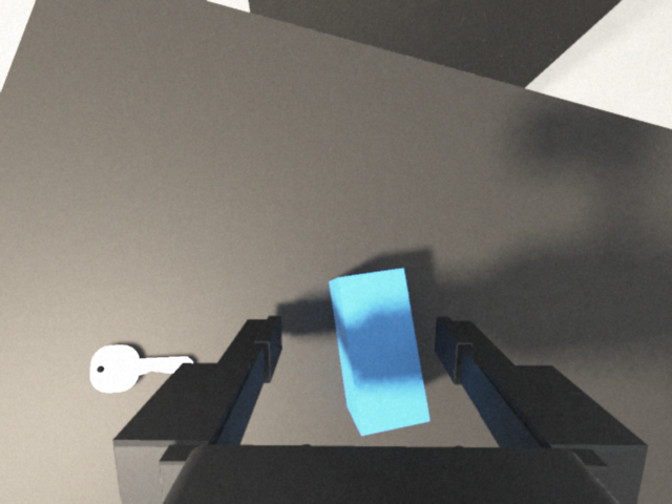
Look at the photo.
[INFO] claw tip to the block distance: 2 cm
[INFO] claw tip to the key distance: 12 cm
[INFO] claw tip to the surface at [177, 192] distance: 12 cm
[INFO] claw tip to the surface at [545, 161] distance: 17 cm
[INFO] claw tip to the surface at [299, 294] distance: 4 cm
